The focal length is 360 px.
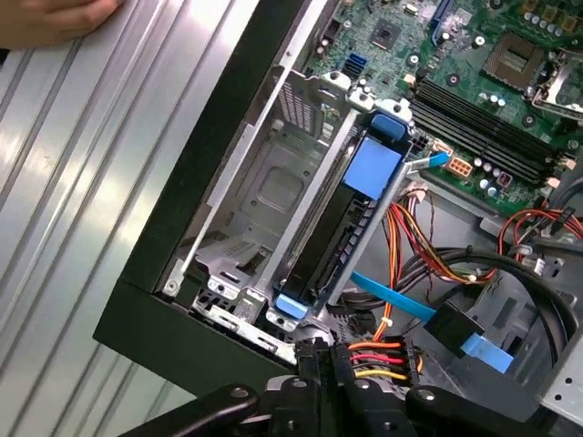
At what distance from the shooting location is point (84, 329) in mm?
367

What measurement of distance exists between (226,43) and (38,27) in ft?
0.544

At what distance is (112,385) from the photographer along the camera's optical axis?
1.210ft

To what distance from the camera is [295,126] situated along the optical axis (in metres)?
0.322

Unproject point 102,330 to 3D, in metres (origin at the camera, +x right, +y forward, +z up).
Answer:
(-0.096, 0.182, -0.055)

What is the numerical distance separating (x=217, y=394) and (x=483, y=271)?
0.279 meters

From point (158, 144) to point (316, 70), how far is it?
168 mm

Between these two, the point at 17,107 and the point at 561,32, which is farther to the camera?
the point at 17,107

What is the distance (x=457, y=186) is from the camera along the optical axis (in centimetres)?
32.6

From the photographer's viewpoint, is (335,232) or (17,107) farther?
(17,107)

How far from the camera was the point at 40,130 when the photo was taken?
1.177 ft

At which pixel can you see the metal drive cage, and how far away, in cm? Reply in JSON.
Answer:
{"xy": [274, 182], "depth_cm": 34.6}

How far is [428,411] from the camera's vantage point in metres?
0.103

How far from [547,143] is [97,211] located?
42.5 cm

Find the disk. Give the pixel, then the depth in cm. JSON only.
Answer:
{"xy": [332, 240], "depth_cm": 19.3}

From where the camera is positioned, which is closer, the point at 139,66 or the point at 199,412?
the point at 199,412

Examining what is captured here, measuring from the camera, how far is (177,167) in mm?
175

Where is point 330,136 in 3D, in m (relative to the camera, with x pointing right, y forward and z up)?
(0.032, 0.300, 0.072)

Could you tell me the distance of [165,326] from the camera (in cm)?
18.1
